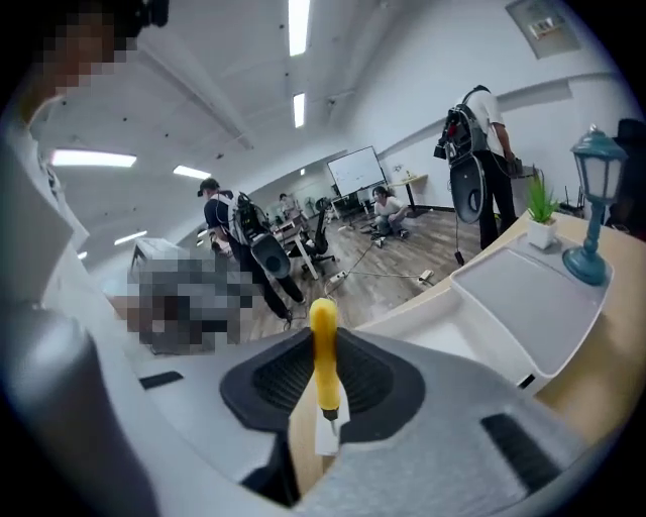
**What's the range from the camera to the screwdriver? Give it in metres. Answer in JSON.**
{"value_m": 0.10}

